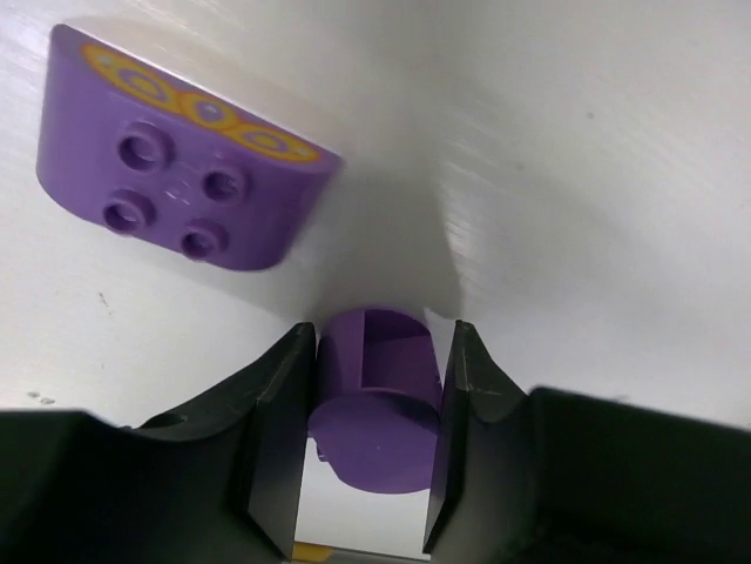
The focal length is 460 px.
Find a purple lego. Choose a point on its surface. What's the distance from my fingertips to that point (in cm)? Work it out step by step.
Where the fingertips would meet: pixel (356, 338), depth ≈ 14.9 cm
Purple lego: pixel (153, 159), depth ≈ 9.2 cm
Ahead = object depth - fingertip depth = 9.2 - 14.9 = -5.7 cm
Right of the fingertips ≈ -3.9 cm
Down from the fingertips ≈ -4.2 cm
Total distance = sqrt(ahead^2 + right^2 + down^2) = sqrt((-5.7)^2 + (-3.9)^2 + (-4.2)^2) = 8.1 cm
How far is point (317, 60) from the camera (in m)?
0.101
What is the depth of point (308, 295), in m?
0.144
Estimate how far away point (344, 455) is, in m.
0.134
